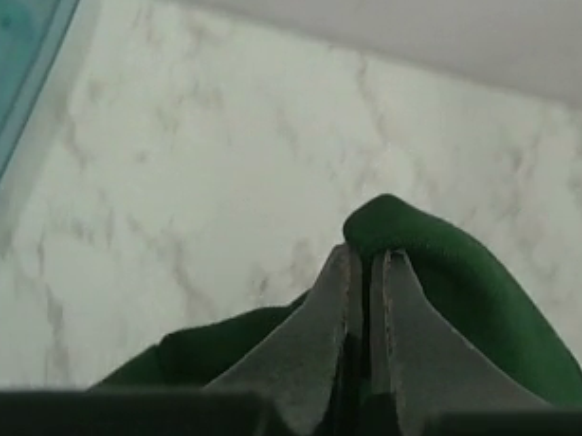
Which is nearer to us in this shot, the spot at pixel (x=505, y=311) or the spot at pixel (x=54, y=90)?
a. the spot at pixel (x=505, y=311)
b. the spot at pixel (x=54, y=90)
a
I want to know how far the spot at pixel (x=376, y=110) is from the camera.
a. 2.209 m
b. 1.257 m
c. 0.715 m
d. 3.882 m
c
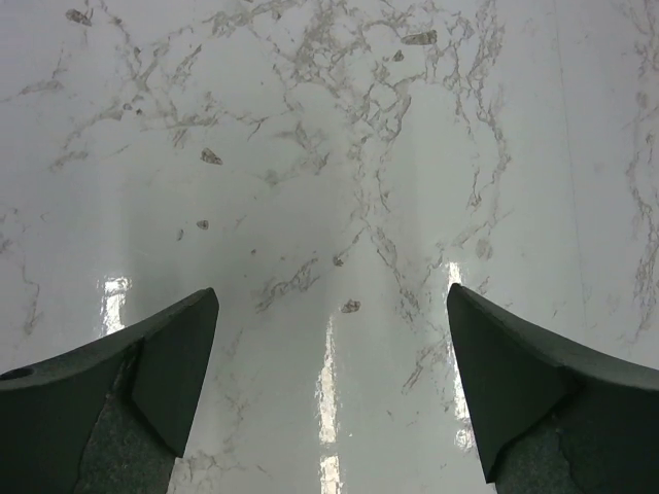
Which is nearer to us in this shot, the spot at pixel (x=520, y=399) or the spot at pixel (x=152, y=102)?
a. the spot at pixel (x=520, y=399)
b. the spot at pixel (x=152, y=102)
a
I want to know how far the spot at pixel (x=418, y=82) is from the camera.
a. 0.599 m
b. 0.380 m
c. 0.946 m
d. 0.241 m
d
